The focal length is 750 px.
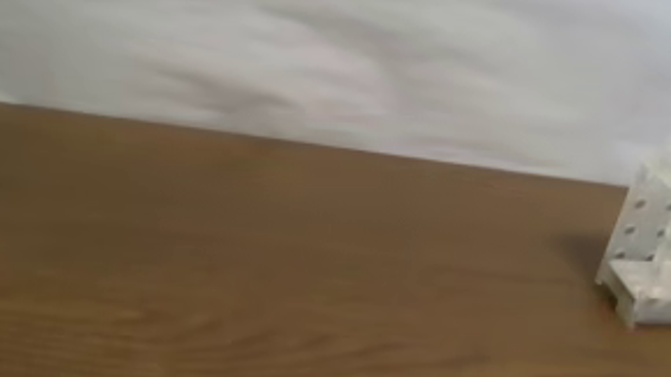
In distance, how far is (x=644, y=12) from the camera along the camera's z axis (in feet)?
1.960

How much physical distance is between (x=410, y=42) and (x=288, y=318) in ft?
0.914

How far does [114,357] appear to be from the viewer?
370 mm

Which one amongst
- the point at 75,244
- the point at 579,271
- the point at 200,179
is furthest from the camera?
the point at 200,179

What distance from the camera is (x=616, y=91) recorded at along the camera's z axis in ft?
2.046

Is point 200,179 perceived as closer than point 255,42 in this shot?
Yes

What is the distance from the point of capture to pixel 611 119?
2.077ft

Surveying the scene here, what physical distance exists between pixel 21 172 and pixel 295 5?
0.243 metres

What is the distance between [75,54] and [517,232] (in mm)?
379

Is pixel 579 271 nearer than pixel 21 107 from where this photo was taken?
Yes

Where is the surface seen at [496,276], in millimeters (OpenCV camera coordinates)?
(105, 58, 498)

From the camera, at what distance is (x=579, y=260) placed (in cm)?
53.4

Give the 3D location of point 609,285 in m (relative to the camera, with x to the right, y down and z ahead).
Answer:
(0.174, 0.063, 0.485)

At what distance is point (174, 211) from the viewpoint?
50.9cm

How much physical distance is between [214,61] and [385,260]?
0.232m

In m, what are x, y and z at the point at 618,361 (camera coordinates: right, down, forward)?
(0.161, 0.099, 0.432)

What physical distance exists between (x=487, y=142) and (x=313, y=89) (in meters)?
0.153

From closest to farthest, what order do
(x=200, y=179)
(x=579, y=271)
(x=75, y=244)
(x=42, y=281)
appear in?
(x=42, y=281)
(x=75, y=244)
(x=579, y=271)
(x=200, y=179)

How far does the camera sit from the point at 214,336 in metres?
0.398

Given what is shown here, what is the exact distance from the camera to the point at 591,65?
0.615 metres

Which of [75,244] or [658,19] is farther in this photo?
[658,19]

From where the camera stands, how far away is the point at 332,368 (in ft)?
1.277

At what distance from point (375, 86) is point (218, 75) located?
13.0cm
